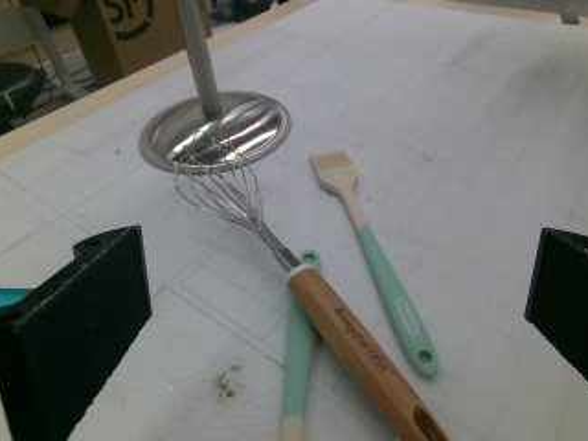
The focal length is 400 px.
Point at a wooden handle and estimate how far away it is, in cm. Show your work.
Location: (348, 337)
Endpoints: (350, 371), (380, 347)
Apparent size = √((380 − 350)² + (371 − 347)²) = 38 px
Actual size ≈ 1.9 cm
Depth = focal length × actual size / apparent size = 400 × 1.9 / 38 = 20.0 cm
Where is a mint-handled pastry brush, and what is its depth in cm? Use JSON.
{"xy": [333, 168], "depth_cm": 32.8}
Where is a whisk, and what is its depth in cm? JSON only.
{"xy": [221, 190], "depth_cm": 32.5}
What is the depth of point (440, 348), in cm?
21.5
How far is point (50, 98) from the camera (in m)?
1.859
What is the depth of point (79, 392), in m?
0.066
